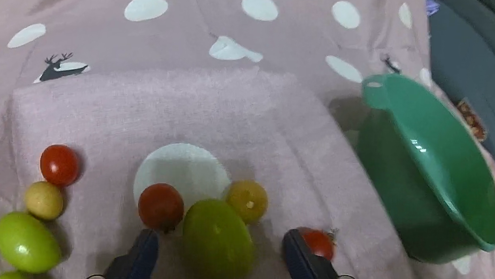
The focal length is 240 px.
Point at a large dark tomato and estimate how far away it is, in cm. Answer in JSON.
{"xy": [160, 205], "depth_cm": 13.3}
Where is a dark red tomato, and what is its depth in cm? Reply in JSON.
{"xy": [59, 161], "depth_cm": 13.4}
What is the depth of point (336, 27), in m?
0.39
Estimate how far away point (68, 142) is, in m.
0.16
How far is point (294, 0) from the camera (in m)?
0.38
